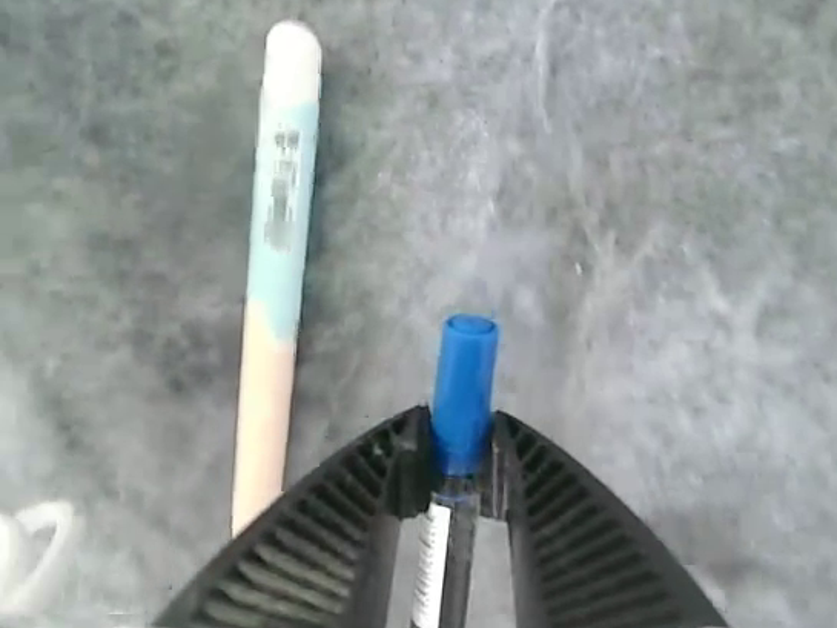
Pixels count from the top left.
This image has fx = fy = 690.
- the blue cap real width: 0.4 inches.
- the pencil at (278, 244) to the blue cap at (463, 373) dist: 2.4 inches.
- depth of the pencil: 6.2 inches.
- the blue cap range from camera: 4.9 inches.
